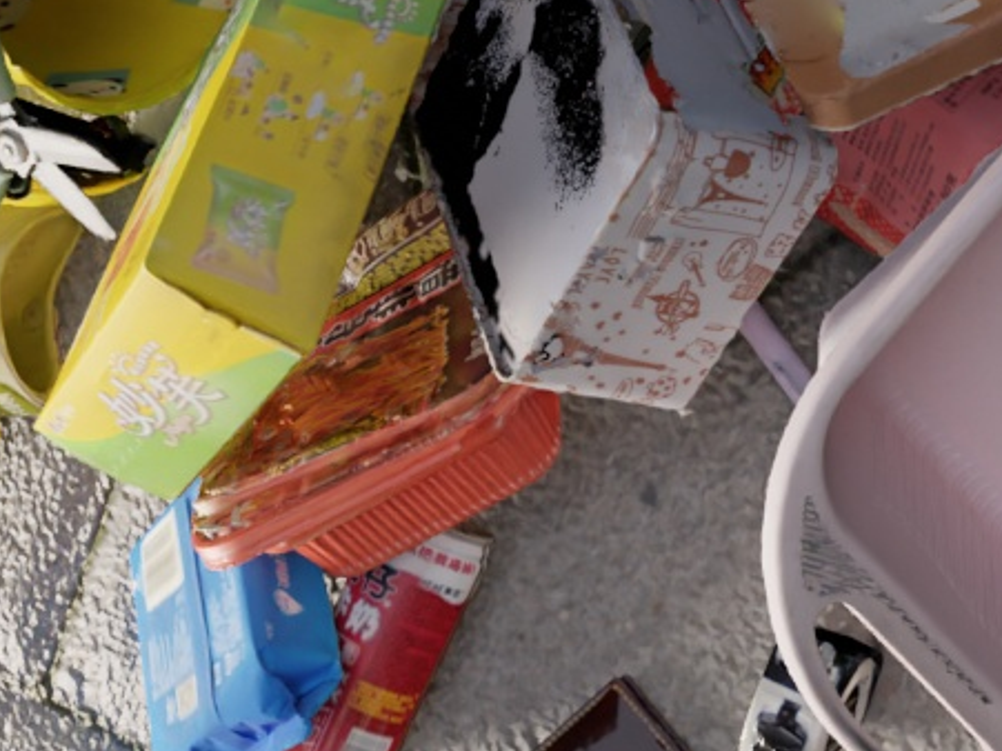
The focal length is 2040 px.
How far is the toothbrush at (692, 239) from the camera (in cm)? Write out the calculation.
Edge pixels: (769, 103), (619, 399)
True size parallel to the image plane ≈ 13.9 cm
Size in the image = √((769 - 619)² + (399 - 103)²) = 332 px
Depth = focal length × true size / size in the image = 2040 × 13.9 / 332 = 85.4 cm
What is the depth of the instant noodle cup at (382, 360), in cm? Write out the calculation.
Edge pixels: (193, 537), (488, 357)
True size parallel to the image plane ≈ 14.4 cm
Size in the image = √((488 - 193)² + (537 - 357)²) = 346 px
Depth = focal length × true size / size in the image = 2040 × 14.4 / 346 = 84.9 cm
